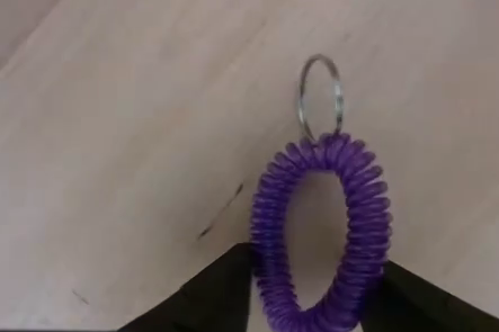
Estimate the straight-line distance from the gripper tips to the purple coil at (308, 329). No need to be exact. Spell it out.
Twenty-six millimetres
